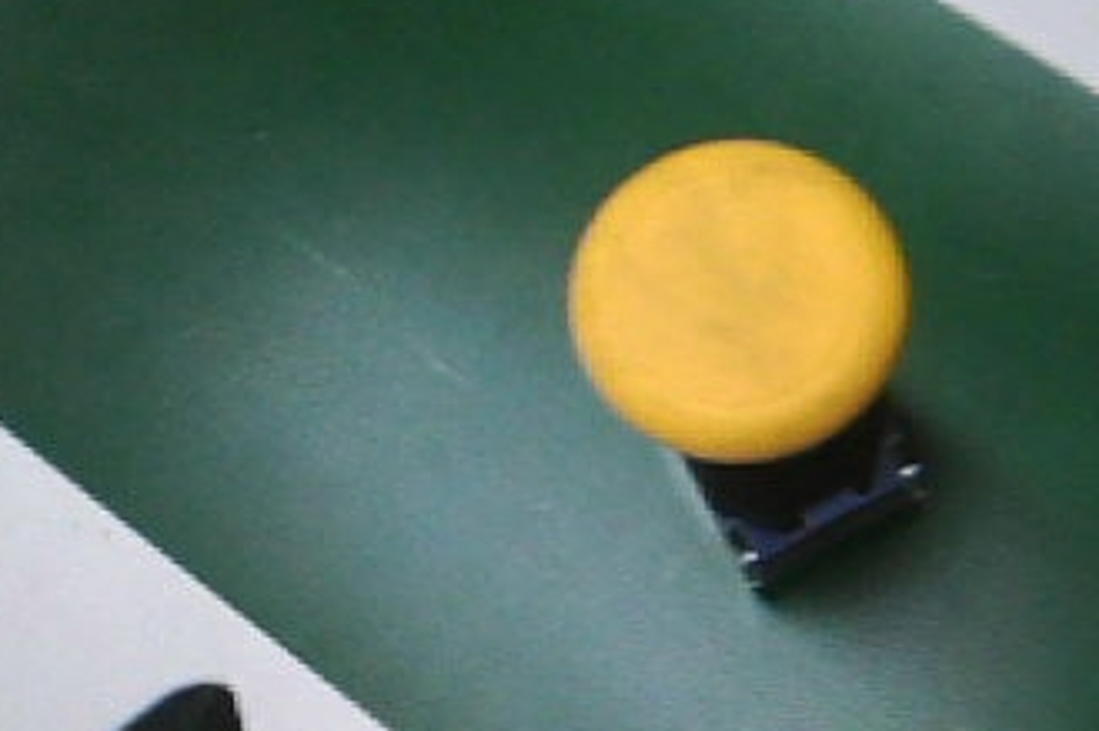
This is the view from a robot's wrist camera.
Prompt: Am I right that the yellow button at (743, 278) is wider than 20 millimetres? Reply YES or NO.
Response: YES

